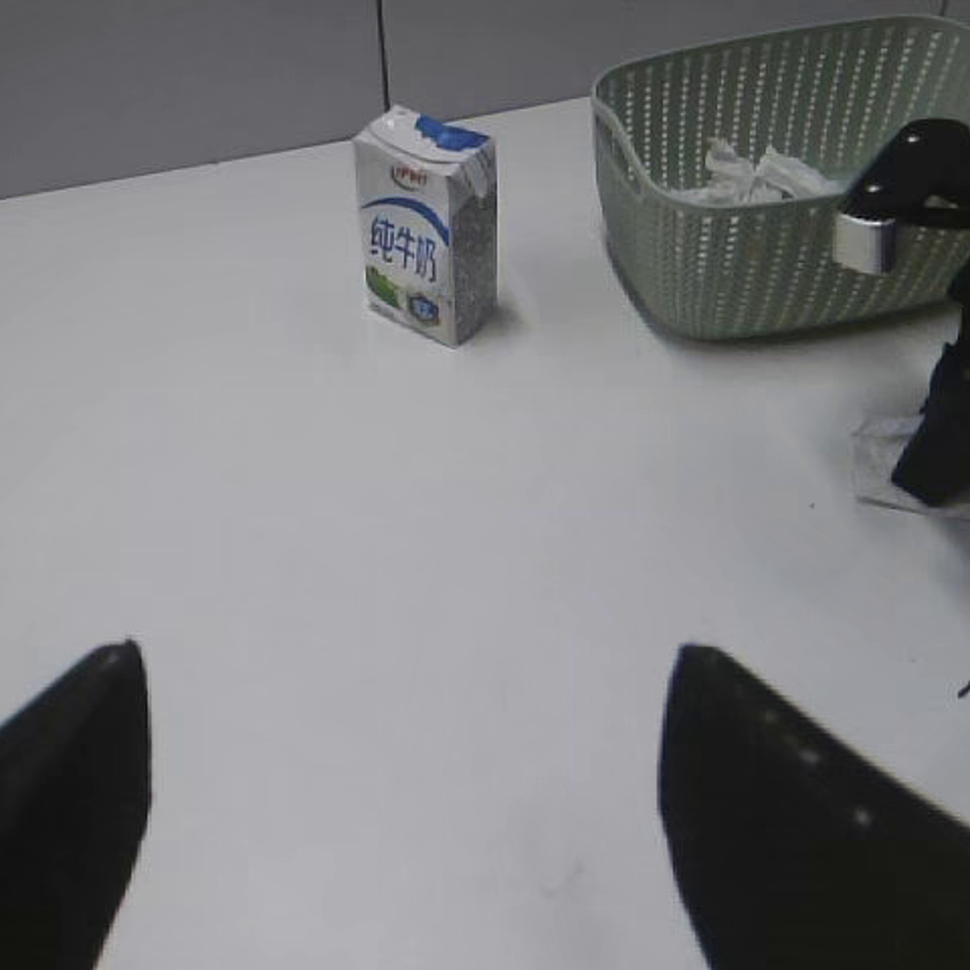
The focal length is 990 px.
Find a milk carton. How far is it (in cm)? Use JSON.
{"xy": [425, 172], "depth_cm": 45.8}
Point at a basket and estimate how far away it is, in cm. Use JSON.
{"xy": [825, 95], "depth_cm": 58.4}
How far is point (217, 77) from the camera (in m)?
0.65
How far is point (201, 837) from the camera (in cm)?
35.5
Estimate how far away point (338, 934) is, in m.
0.33
